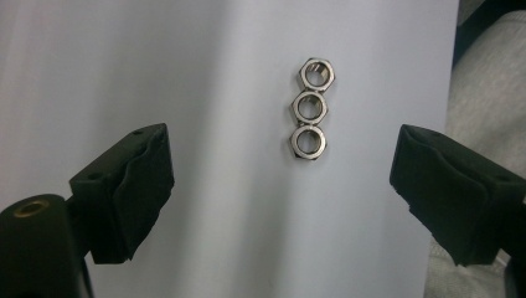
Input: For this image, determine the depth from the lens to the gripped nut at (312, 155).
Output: roughly 169 millimetres
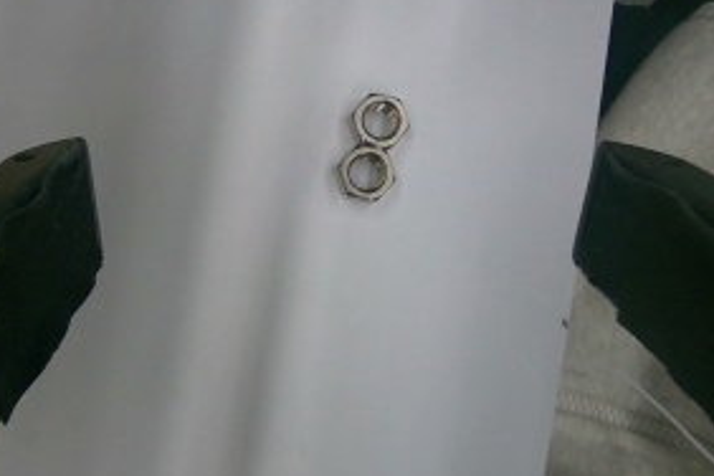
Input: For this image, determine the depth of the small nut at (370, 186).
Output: roughly 227 millimetres
